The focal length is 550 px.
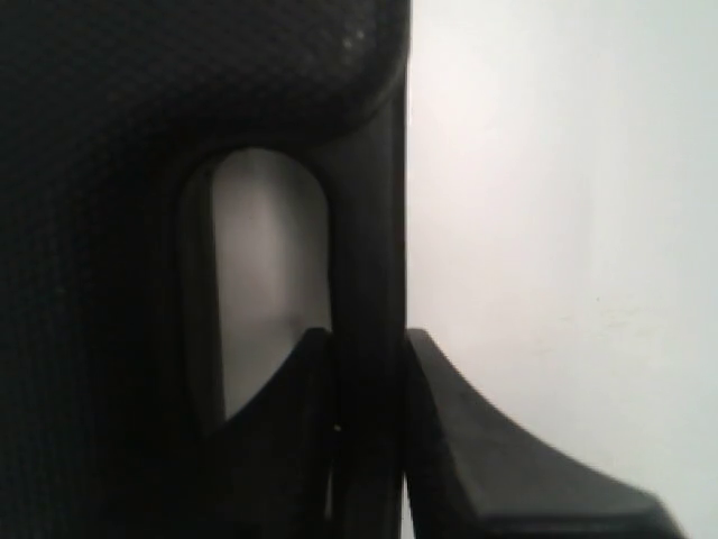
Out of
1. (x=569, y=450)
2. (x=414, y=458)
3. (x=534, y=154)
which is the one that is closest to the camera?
(x=414, y=458)

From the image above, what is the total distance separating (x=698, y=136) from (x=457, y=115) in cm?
6.1

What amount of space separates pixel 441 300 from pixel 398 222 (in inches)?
1.95

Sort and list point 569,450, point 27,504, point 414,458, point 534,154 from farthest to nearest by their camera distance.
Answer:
point 569,450 > point 534,154 > point 27,504 > point 414,458

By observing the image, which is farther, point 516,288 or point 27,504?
point 516,288

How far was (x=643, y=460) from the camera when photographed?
15.8cm

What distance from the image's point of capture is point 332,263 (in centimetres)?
9.8

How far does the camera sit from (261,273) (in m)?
0.135

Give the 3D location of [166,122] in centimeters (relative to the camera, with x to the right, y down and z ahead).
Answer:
(-2.7, -1.7, 7.8)

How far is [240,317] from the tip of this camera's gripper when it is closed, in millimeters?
38

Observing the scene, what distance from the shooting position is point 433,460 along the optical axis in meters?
0.067

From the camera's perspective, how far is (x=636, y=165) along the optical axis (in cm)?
13.8

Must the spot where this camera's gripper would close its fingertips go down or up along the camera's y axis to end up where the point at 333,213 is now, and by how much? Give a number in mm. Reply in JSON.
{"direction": "up", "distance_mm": 40}

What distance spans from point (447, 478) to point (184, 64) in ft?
0.203

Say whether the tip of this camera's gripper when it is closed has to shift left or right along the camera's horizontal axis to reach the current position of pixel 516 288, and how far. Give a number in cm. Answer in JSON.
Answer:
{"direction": "right", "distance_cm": 3.9}

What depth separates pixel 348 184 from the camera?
9.3cm

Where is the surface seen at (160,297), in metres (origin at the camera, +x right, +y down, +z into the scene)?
(-0.033, 0.008, 0.092)

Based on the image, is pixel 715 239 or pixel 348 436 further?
pixel 715 239

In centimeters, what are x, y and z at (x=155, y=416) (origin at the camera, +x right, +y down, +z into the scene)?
(-3.4, 2.8, 9.3)

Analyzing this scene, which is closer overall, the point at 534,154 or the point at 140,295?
the point at 140,295

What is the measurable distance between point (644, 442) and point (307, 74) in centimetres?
14.3

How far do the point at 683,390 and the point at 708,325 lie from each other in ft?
0.064

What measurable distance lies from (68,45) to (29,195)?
0.069 feet

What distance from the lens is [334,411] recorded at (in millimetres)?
82

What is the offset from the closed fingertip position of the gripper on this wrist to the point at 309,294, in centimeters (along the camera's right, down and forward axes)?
(-1.4, -2.2, 1.7)

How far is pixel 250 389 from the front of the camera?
140 mm

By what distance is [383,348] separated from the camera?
0.101m
